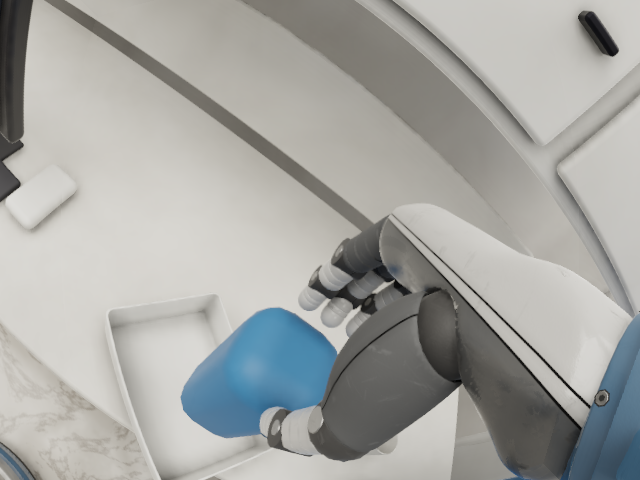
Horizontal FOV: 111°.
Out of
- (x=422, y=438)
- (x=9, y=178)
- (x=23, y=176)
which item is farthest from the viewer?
(x=422, y=438)

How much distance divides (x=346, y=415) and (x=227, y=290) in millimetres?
586

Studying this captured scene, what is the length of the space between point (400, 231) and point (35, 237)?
2.109ft

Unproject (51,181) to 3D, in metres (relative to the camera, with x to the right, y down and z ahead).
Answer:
(-0.529, -0.115, 0.493)

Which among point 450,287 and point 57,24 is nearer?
point 450,287

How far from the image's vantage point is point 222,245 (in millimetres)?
711

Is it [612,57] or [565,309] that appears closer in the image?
[565,309]

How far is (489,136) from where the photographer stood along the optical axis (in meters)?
0.921

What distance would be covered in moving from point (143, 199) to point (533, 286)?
2.392 ft

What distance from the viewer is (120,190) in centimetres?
62.0

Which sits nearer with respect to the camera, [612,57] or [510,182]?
[612,57]

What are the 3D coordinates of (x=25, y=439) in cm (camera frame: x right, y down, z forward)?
(-111.5, 75.6, 72.5)

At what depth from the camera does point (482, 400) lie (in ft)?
0.249

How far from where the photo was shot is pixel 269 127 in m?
0.884

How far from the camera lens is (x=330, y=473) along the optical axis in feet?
1.795

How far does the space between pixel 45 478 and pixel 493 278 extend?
1517mm

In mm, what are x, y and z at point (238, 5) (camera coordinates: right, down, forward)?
(-207, -596, 674)

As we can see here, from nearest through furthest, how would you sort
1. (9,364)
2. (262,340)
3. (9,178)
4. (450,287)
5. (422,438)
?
1. (450,287)
2. (262,340)
3. (9,178)
4. (422,438)
5. (9,364)

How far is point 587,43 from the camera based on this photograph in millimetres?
245

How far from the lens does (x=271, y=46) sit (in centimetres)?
73.1

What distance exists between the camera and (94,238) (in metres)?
0.534

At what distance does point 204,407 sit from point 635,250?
0.654 metres

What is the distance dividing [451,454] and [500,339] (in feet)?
3.079
